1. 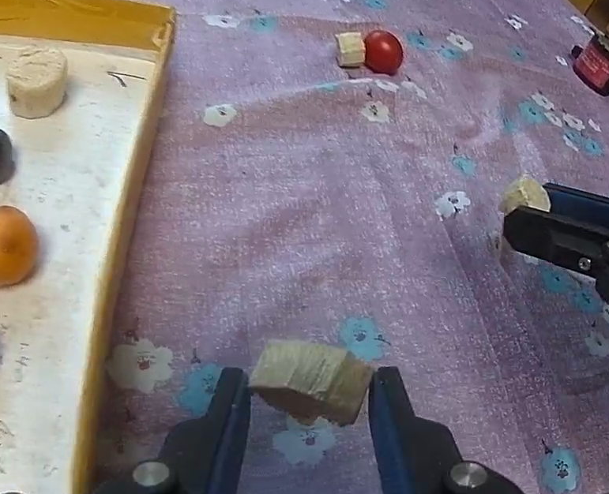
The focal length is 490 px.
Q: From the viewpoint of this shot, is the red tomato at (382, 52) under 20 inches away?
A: yes
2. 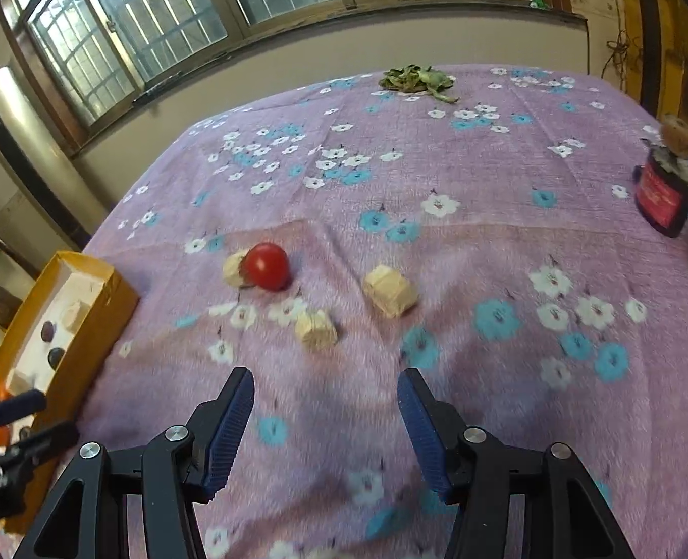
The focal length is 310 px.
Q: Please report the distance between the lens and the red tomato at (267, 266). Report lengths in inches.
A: 7.4 inches
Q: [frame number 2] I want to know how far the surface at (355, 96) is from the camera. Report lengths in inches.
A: 16.2 inches
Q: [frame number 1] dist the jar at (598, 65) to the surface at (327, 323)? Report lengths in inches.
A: 18.3 inches
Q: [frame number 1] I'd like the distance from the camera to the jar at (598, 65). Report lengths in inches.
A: 17.5 inches
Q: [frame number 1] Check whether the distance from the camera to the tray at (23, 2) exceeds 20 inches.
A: no
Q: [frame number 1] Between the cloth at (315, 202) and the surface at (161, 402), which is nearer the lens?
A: the surface at (161, 402)
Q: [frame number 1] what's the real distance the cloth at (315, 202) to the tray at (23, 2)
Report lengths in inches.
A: 8.6 inches
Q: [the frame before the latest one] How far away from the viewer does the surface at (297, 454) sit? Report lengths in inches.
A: 6.7 inches
